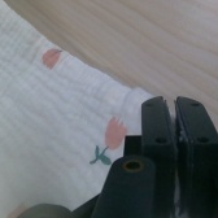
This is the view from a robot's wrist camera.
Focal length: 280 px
nearest to cam (the spot at [99, 11]|the cloth at [116, 113]) ... The cloth at [116, 113]
the spot at [193, 80] camera range ... 18.0 cm
viewer distance to the spot at [125, 69] ... 20.3 cm
camera range to the spot at [108, 79] ... 18.4 cm
distance camera to the spot at [12, 137] ... 19.4 cm
